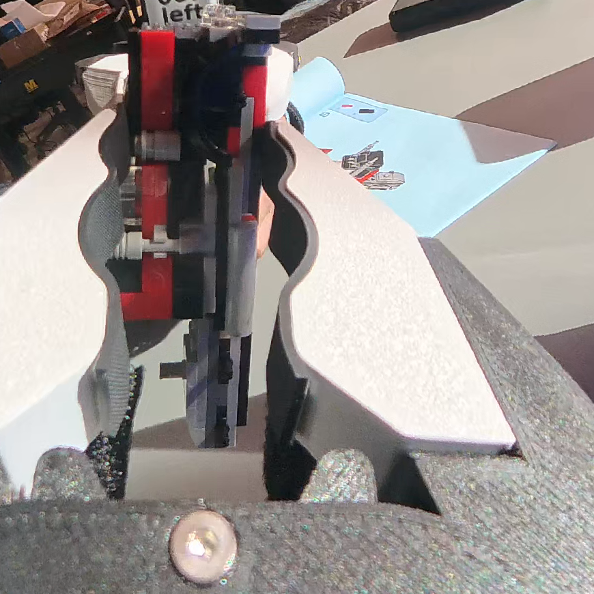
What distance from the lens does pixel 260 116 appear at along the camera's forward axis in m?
0.128

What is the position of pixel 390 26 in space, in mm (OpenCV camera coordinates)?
(92, -280, 530)

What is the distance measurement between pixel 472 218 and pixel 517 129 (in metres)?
0.078

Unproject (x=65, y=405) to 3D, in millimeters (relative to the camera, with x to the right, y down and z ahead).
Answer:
(-29, 12, 68)

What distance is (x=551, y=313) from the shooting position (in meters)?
0.235

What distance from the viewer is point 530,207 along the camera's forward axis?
278mm

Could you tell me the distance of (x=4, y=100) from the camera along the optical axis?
1683 millimetres

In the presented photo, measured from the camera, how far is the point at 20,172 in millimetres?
2205

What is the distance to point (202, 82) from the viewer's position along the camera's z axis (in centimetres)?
12.1

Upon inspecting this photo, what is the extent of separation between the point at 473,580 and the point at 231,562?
0.070 feet

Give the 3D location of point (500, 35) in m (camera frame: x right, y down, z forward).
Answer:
(0.154, -0.209, 0.421)

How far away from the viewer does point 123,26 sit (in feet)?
5.545

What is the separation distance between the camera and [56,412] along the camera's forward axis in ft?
0.222

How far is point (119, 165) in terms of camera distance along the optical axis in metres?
0.120
